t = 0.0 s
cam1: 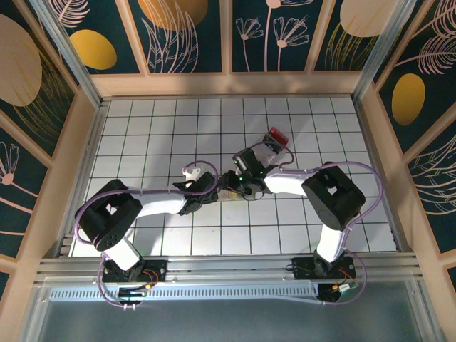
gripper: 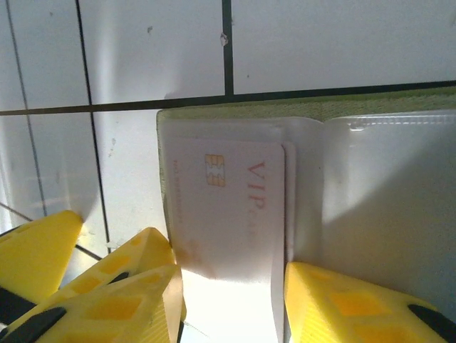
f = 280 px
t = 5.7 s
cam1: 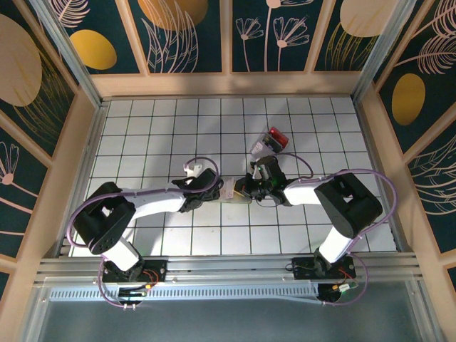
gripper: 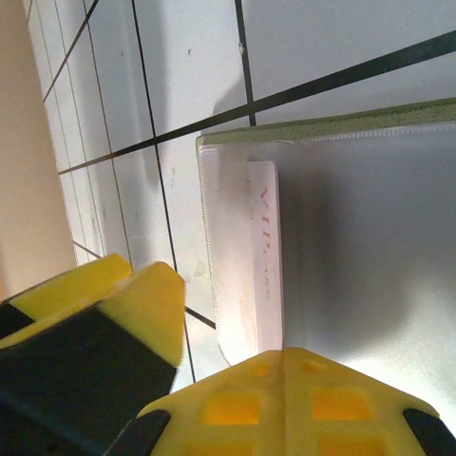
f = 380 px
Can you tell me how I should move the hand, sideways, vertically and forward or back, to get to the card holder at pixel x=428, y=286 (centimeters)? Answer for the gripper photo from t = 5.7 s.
3.4 to the right, 2.2 up and 0.5 forward

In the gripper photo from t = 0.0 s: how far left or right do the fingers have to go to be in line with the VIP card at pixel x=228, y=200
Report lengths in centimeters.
0.2 to the left

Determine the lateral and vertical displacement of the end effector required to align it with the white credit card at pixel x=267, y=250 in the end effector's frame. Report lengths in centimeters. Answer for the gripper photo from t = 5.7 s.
0.4 to the left and 1.7 up

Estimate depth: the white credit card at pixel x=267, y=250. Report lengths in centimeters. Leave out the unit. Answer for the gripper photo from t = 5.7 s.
11.2

